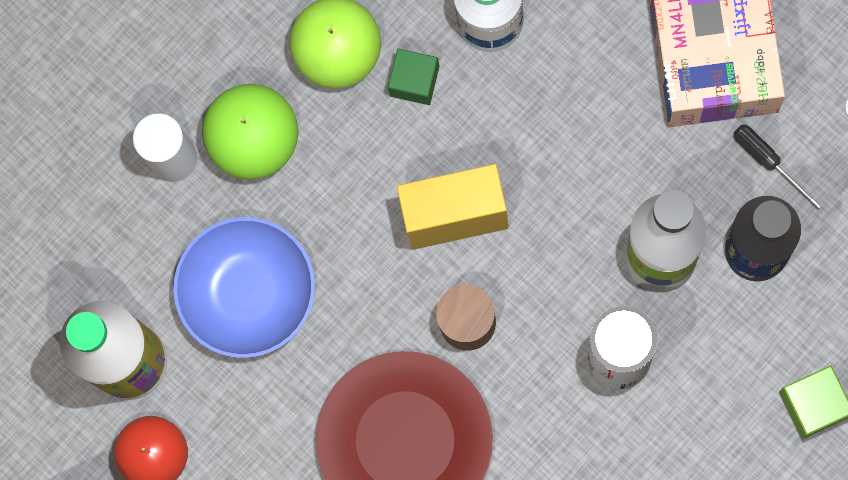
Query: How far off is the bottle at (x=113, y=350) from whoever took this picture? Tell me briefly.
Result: Depth: 1.97 meters.
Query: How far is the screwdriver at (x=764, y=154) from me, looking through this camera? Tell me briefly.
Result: Roughly 2.12 meters.
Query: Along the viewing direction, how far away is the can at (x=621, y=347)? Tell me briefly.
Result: Approximately 1.99 meters.
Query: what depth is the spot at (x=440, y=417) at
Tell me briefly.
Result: I'd say 2.11 meters.
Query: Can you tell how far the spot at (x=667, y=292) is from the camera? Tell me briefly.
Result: 2.13 meters.
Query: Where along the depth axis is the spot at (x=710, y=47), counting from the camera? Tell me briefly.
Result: Somewhere near 2.09 meters.
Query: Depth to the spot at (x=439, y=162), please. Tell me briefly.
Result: It's about 2.15 meters away.
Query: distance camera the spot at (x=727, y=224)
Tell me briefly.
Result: It's about 2.13 meters away.
